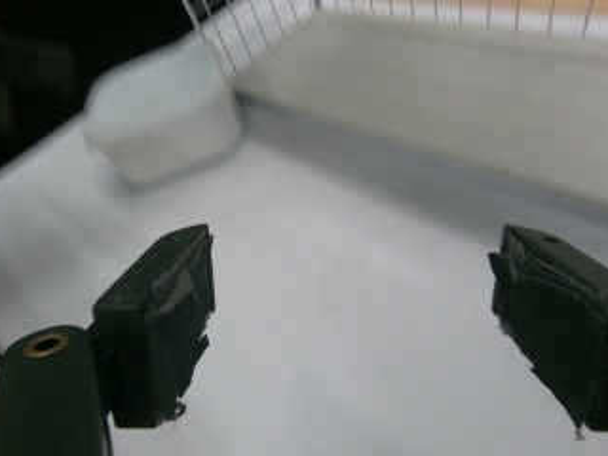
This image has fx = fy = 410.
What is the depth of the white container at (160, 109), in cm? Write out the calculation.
Real span ≈ 12.0 cm
Edges: (89, 141), (229, 86)
Span in pixels = √((229 − 89)² + (141 − 86)²) = 150 px
Depth = focal length × real span ÷ span in pixels = 410 × 12.0 ÷ 150 = 32.8 cm
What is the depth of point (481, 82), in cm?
31.5
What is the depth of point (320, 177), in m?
0.32
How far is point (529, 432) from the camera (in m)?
0.19
